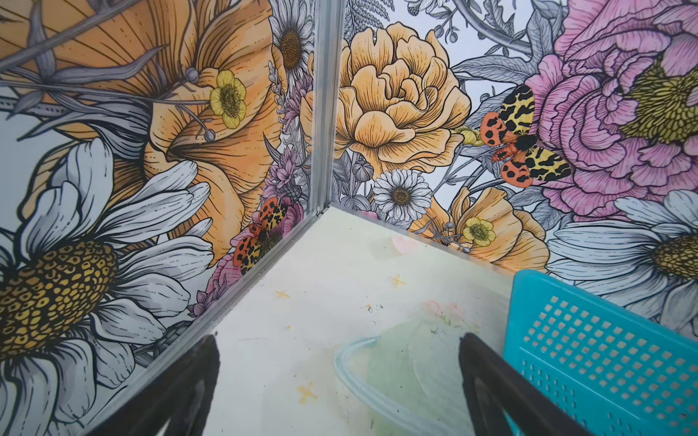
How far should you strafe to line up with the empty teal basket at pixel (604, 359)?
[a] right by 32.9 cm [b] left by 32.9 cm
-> [a]
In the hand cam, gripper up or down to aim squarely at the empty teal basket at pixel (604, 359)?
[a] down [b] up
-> [a]
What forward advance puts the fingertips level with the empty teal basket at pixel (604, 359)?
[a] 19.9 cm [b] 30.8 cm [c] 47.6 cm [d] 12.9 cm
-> [d]
